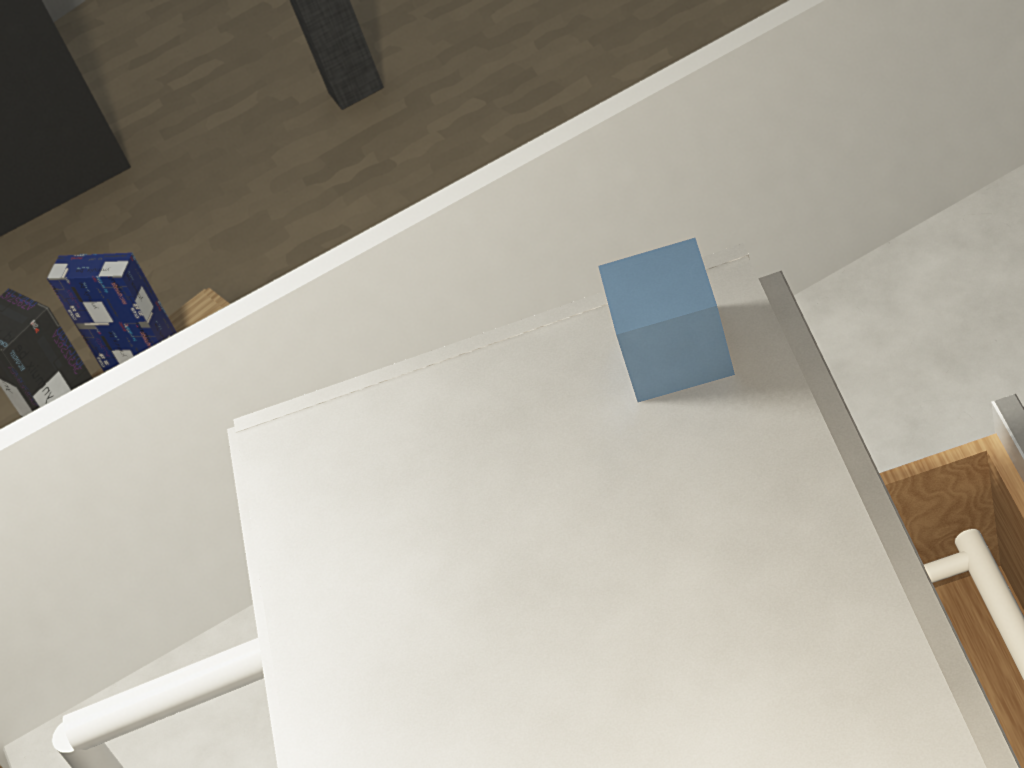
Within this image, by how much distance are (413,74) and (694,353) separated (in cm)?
288.9

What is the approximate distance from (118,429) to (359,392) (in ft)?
2.163

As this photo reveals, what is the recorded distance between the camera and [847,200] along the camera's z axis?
1.636 meters

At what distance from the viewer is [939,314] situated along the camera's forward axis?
5.313 feet

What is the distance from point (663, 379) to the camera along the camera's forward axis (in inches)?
29.77

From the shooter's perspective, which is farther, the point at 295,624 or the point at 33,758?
the point at 33,758

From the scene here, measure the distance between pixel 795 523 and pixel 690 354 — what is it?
0.277 ft

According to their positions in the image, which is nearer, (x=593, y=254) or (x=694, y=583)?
(x=694, y=583)

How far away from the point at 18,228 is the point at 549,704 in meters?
3.062

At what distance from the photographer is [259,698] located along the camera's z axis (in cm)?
153.3

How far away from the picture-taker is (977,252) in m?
1.656

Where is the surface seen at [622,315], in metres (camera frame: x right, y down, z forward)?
(0.043, -0.027, 0.741)

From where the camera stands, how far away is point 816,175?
1601 millimetres

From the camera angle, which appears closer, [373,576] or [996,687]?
[373,576]

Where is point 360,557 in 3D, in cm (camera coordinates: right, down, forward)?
(-5.9, 6.8, 74.7)

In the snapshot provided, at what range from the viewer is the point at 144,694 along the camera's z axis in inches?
41.48

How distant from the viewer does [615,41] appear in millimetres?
3479
